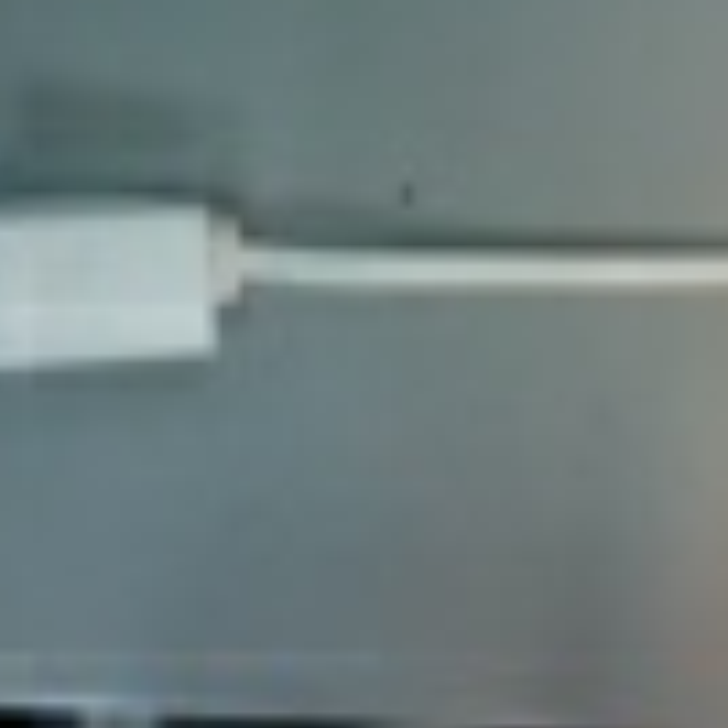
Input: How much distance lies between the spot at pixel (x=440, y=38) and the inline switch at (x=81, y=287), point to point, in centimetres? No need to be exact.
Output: 8 cm
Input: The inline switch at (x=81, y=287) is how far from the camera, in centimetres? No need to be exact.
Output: 31 cm
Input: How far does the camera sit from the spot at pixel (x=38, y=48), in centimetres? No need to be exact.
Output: 32 cm
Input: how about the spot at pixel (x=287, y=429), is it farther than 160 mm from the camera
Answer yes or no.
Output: yes
